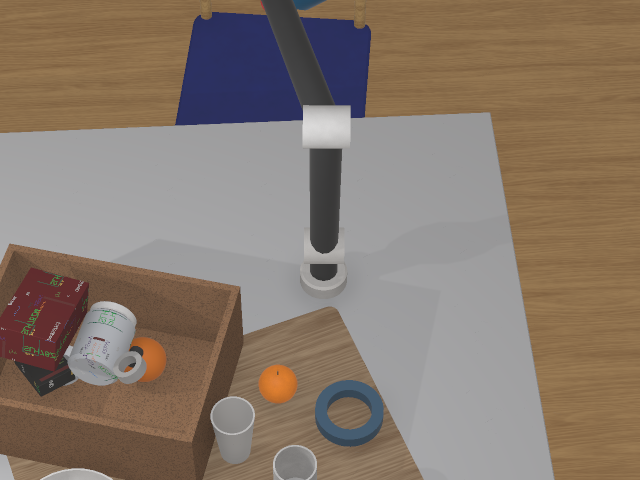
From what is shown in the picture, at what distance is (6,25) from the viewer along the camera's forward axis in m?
4.320

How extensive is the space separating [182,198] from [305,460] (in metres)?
0.637

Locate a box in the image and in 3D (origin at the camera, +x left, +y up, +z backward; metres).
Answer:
(42, 318), at (0.440, -0.124, -2.369)

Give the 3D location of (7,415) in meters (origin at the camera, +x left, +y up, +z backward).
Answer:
(0.491, -0.276, -2.347)

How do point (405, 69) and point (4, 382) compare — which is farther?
point (405, 69)

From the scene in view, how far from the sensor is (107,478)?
2372mm

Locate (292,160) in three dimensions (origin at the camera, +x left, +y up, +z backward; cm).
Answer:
(5.2, 15.1, -284.7)

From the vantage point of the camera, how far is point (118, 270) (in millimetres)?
2481

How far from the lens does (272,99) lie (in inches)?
139.15

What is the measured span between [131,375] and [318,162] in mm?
468

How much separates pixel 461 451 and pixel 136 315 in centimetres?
60.3

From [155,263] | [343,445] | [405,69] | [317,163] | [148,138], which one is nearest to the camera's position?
[317,163]

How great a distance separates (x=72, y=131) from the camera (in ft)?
9.472

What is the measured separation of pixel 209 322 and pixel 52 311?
0.949 ft

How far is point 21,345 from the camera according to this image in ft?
7.724

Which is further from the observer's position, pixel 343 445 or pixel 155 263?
pixel 155 263

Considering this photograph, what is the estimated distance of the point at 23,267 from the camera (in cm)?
253.8

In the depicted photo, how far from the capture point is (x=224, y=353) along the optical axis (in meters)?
2.428
